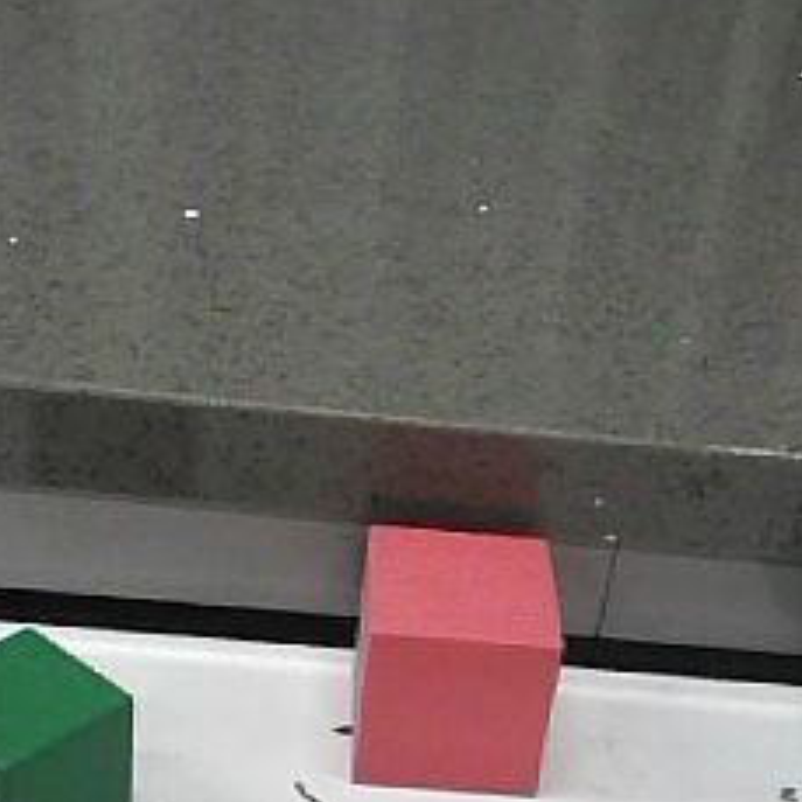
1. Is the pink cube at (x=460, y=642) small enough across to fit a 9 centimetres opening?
yes
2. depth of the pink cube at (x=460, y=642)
It's roughly 512 millimetres from the lens.
